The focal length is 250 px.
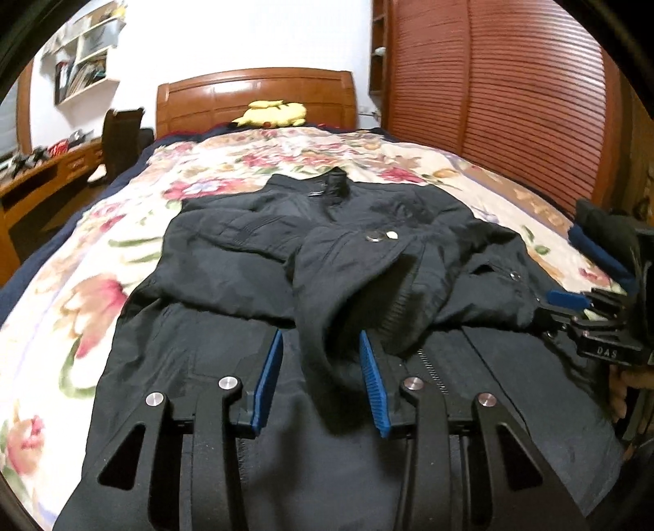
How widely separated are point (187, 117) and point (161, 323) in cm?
163.8

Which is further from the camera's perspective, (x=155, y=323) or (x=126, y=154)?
(x=126, y=154)

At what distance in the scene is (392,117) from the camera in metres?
1.309

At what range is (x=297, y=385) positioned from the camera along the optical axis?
0.507ft

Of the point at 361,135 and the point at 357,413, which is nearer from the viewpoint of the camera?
the point at 357,413

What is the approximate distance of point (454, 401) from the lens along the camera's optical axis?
0.070 m

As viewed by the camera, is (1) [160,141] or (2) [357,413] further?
(1) [160,141]

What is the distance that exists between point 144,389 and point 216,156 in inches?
37.83

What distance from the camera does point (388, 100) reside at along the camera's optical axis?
1.275 m

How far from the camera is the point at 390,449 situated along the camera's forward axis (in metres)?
0.112

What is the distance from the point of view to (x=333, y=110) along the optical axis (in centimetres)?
148.5

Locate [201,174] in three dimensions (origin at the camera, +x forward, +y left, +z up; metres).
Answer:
(0.624, 0.340, 0.284)

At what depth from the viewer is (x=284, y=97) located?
4.443 ft

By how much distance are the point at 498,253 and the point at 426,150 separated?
0.659 metres

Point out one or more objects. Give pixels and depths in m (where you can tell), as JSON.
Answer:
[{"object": "headboard", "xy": [254, 98], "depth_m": 1.304}, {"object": "bed", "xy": [82, 262]}, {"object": "black jacket", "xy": [254, 262], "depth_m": 0.256}, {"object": "slatted wardrobe doors", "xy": [511, 102]}]

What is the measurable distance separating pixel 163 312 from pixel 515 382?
30.1cm

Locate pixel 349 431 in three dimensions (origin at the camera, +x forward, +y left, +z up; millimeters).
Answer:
(125, -16, -90)

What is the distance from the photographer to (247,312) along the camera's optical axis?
0.680 ft
